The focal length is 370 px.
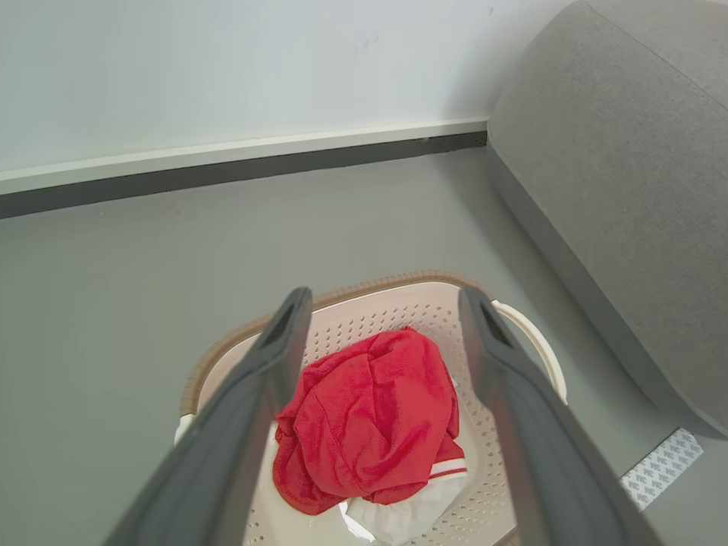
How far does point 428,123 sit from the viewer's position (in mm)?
641

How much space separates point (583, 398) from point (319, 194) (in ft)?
1.54

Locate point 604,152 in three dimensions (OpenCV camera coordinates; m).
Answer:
(0.272, -0.136, 0.404)

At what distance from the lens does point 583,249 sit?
0.46m

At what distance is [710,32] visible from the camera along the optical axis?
36.2 cm

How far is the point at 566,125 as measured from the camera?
441 millimetres

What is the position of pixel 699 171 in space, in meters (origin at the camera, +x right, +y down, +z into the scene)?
(0.318, -0.097, 0.329)

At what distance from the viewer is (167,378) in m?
0.41

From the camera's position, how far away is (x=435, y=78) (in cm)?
57.0

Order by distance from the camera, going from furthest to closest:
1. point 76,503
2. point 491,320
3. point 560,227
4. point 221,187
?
point 221,187 > point 560,227 > point 76,503 > point 491,320

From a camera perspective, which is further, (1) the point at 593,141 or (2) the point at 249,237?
(2) the point at 249,237

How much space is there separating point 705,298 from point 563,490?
1.347 ft

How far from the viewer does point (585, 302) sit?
490mm

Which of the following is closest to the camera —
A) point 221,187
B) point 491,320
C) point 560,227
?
point 491,320

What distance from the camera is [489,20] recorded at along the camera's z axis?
0.52 metres

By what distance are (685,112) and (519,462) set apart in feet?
1.44

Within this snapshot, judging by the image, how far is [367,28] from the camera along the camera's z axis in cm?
46.6

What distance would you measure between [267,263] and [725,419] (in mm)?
544

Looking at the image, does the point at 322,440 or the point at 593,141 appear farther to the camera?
the point at 593,141

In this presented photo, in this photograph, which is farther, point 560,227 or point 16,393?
point 560,227

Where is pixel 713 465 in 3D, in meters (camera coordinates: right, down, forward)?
(0.440, 0.243, 0.439)

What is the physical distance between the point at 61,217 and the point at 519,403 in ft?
2.01

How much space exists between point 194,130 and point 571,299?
22.94 inches
